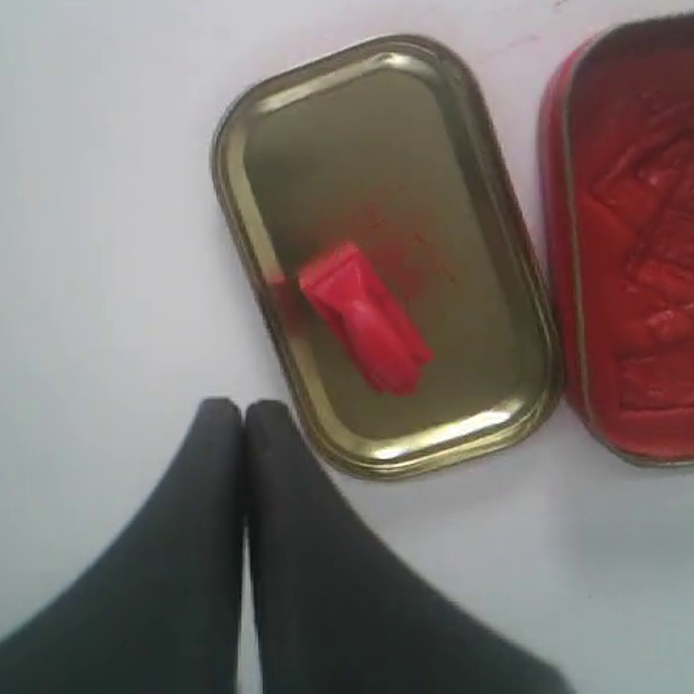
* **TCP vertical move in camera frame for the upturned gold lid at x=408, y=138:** up
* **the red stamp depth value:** 0.247m
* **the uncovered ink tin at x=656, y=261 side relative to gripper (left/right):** right
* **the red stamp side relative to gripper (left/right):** right
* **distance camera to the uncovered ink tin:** 0.247m
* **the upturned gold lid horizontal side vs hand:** right
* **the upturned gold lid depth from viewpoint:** 0.252m
